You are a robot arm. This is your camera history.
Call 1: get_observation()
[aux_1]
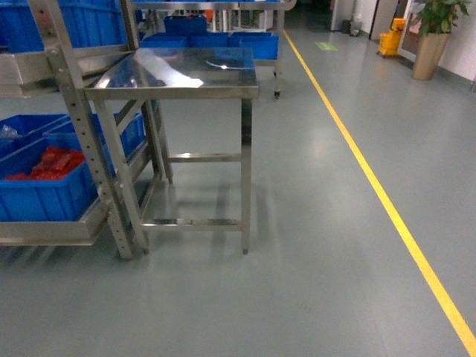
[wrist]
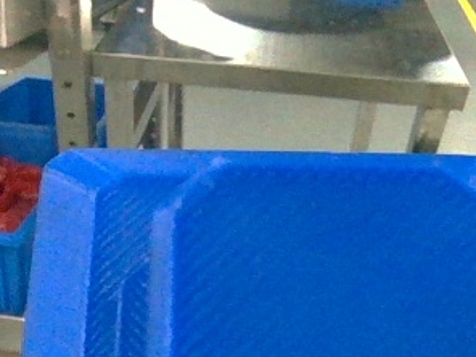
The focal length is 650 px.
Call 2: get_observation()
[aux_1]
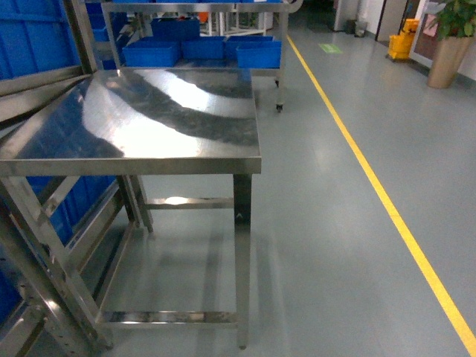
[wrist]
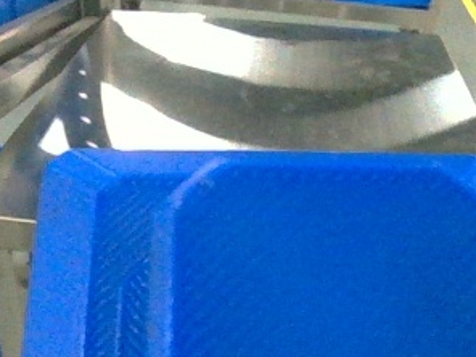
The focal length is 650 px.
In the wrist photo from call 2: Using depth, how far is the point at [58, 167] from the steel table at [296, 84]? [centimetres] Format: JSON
{"answer_cm": 84.1}

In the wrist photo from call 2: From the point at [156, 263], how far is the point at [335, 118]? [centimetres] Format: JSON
{"answer_cm": 76.8}

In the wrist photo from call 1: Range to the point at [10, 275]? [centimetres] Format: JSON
{"answer_cm": 104.7}

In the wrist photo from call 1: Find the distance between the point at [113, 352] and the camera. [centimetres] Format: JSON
{"answer_cm": 7.2}

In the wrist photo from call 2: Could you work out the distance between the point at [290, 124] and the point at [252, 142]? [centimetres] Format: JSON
{"answer_cm": 7.1}

